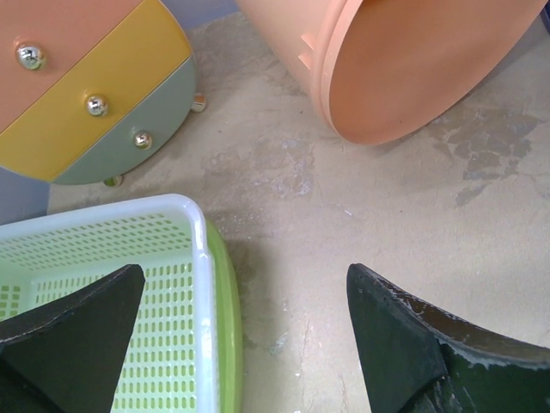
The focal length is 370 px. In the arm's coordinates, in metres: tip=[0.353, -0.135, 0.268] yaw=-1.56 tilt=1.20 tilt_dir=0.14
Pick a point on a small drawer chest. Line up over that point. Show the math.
Small drawer chest: at (58, 86)
Spot straight below the gripper: (335, 311)
Gap right in the image ≈ -0.217 m
Gap up in the image ≈ 0.192 m
Image right, in the arm's axes = (cos(yaw), sin(yaw)) = (cos(-1.56), sin(-1.56)) = (0.011, -1.000)
Image up, in the arm's axes = (-sin(yaw), cos(yaw)) = (1.000, 0.011)
Move = gap right × image right + gap up × image up = -0.217 × (0.011, -1.000) + 0.192 × (1.000, 0.011) = (0.190, 0.219) m
Target = tip + move = (0.353, -0.135) + (0.190, 0.219) = (0.543, 0.084) m
Length of the move = √(0.190² + 0.219²) = 0.290 m
Lined up to begin with (within 0.02 m)? 0.290 ≥ 0.02, so no
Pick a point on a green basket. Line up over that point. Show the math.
Green basket: at (68, 258)
Spot straight below the gripper: (335, 311)
Gap right in the image ≈ -0.307 m
Gap up in the image ≈ 0.063 m
Image right, in the arm's axes = (cos(yaw), sin(yaw)) = (cos(-1.56), sin(-1.56)) = (0.011, -1.000)
Image up, in the arm's axes = (-sin(yaw), cos(yaw)) = (1.000, 0.011)
Move = gap right × image right + gap up × image up = -0.307 × (0.011, -1.000) + 0.063 × (1.000, 0.011) = (0.060, 0.308) m
Target = tip + move = (0.353, -0.135) + (0.060, 0.308) = (0.413, 0.173) m
Length of the move = √(0.060² + 0.308²) = 0.314 m
Lined up to begin with (within 0.02 m)? 0.314 ≥ 0.02, so no
